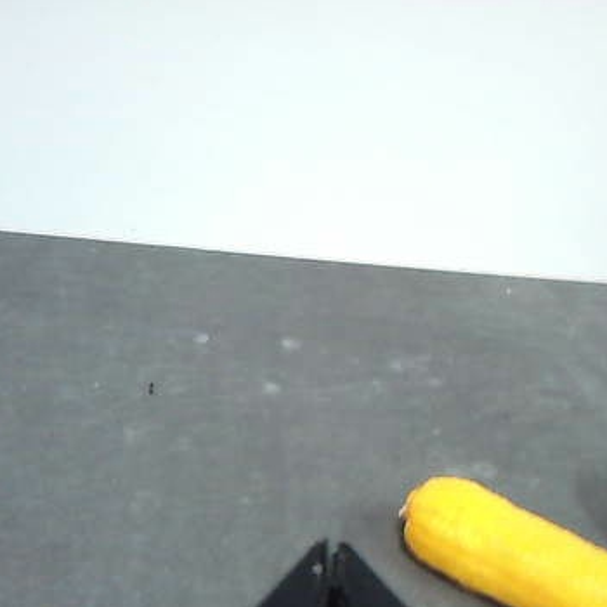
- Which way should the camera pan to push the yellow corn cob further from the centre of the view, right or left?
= left
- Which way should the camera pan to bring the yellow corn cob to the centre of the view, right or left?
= right
